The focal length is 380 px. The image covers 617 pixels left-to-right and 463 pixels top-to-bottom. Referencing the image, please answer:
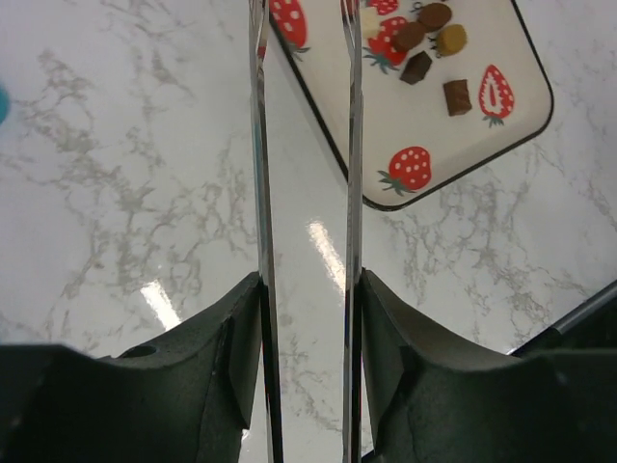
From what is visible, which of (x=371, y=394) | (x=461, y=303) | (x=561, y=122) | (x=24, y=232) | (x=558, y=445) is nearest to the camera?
(x=558, y=445)

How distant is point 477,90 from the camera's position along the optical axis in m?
0.41

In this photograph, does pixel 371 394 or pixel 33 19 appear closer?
pixel 371 394

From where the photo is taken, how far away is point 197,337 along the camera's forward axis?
8.4 centimetres

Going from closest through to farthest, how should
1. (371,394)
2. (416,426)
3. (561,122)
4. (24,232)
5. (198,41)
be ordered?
(416,426)
(371,394)
(24,232)
(198,41)
(561,122)

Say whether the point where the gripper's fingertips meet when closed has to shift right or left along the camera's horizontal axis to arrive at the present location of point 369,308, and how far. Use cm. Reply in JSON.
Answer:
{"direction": "right", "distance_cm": 1.9}

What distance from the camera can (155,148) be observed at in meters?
0.34

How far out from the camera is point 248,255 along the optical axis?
1.190 ft

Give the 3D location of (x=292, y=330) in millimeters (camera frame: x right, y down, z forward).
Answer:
(-21, 96, 373)

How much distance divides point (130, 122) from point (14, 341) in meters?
0.21

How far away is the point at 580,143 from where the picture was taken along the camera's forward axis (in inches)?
17.76

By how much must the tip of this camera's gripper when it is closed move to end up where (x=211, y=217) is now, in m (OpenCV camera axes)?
(-0.094, -0.033, 0.206)

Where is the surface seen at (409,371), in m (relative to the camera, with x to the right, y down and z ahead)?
(0.018, 0.026, 0.069)

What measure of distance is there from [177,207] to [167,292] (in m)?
0.08

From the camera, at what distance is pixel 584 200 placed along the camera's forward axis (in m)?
0.45

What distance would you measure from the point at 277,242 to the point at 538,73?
14.03 inches

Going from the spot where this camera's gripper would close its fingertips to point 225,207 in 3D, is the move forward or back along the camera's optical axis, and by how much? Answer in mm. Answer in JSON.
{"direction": "forward", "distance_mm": 208}

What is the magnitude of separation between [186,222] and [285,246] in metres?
0.10

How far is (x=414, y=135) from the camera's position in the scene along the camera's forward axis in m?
0.40

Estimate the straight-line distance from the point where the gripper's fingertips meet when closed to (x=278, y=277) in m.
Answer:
0.22

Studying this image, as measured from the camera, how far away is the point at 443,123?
0.41m

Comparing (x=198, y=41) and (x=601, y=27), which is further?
(x=601, y=27)

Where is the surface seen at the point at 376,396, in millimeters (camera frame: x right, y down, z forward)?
(18, 46, 107)

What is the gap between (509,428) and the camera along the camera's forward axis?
0.04m

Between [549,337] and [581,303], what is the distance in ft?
0.20

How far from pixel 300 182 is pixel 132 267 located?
0.17 meters
